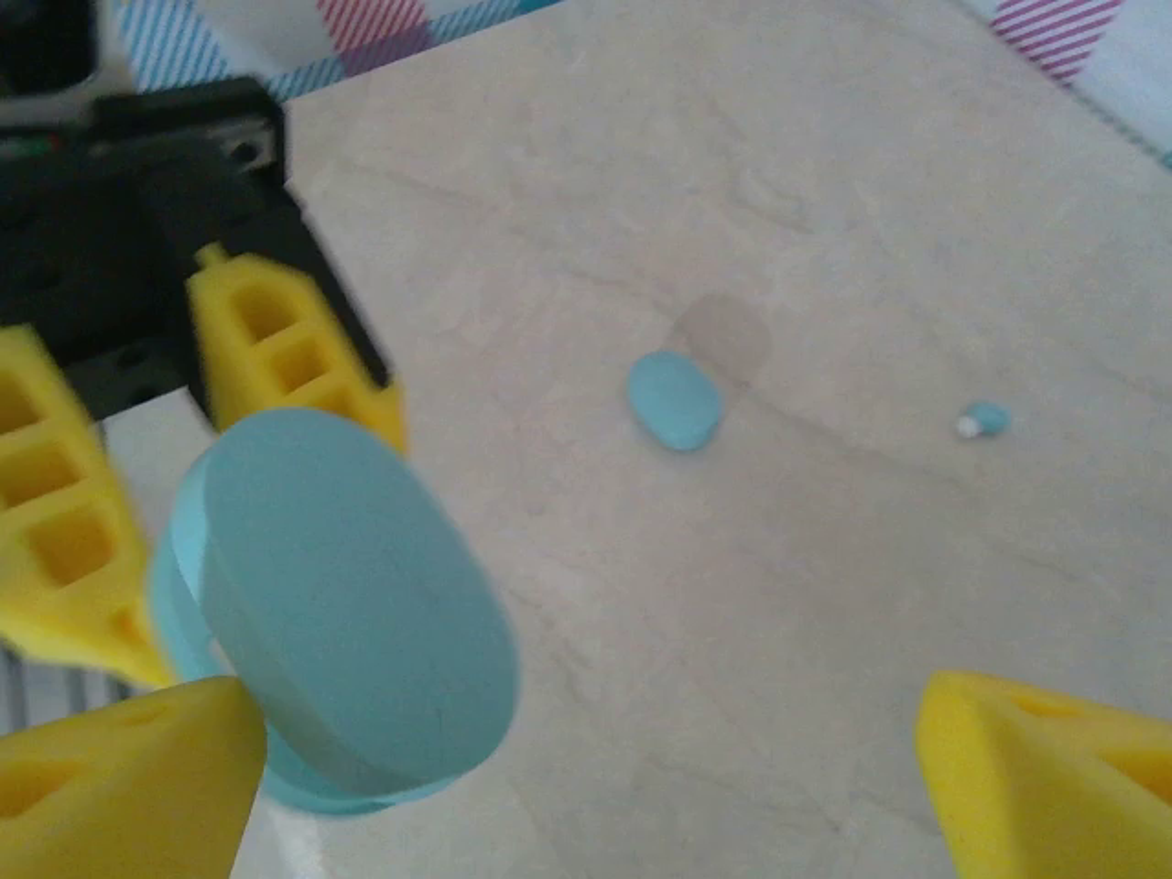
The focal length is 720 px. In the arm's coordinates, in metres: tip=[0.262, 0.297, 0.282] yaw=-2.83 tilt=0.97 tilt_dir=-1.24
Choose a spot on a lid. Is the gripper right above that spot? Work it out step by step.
Lid: at (348, 607)
Going straight down, the gripper lands at: (606, 805)
Error right in the image ≈ -0.032 m
Error up in the image ≈ 0.012 m
Image right, in the arm's axes = (cos(yaw), sin(yaw)) = (cos(-2.83), sin(-2.83)) = (-0.952, -0.307)
Image up, in the arm's axes = (-sin(yaw), cos(yaw)) = (0.307, -0.952)
Move = error right × image right + error up × image up = -0.032 × (-0.952, -0.307) + 0.012 × (0.307, -0.952) = (0.034, -0.002) m
Goal = tip + move = (0.262, 0.297) + (0.034, -0.002) = (0.296, 0.295) m
Distance to move = √(0.034² + (-0.002)²) = 0.034 m
Lined up (within 0.02 m)? 0.034 ≥ 0.02, so no
